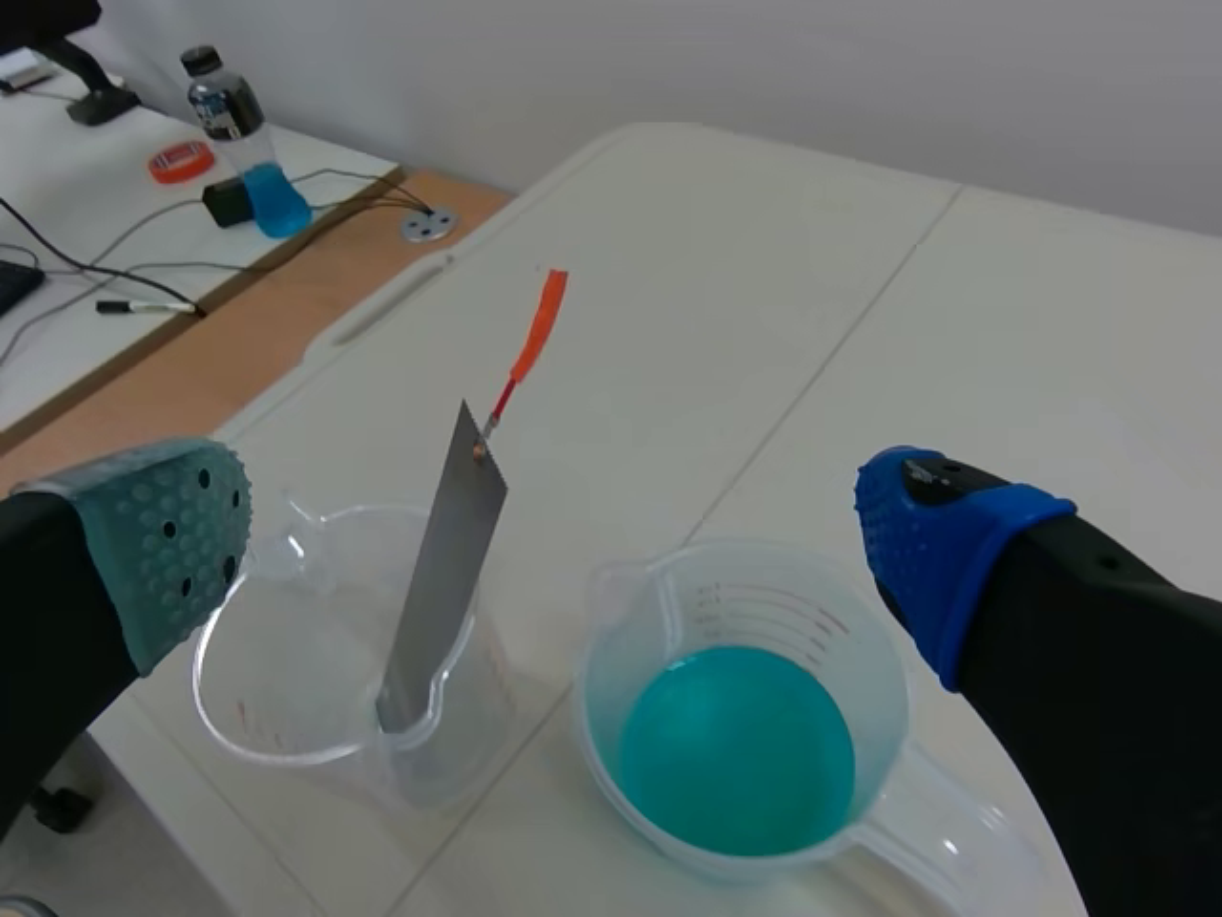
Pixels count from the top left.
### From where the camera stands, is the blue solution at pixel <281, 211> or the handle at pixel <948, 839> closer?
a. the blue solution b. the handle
b

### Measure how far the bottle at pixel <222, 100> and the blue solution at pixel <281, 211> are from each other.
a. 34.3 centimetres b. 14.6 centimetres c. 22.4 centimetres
b

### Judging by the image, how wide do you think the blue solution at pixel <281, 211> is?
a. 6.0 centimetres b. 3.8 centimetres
a

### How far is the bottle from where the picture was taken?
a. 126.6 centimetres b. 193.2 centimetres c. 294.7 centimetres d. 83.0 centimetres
d

